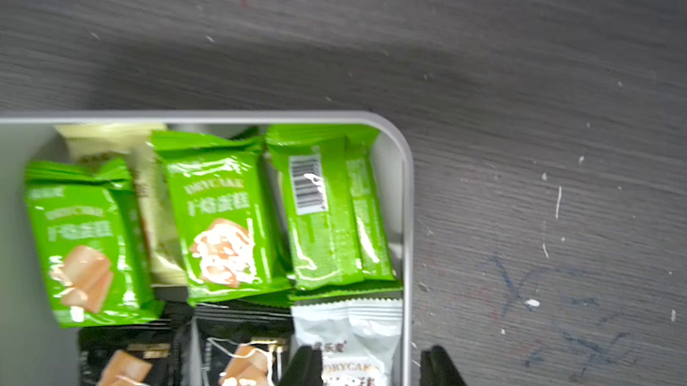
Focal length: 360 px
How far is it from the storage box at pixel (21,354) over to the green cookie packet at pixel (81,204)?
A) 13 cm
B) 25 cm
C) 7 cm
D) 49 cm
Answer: C
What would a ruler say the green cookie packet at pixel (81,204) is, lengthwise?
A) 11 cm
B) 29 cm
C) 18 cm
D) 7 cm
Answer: D
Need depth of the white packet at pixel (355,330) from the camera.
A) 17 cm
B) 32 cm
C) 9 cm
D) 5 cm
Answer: A
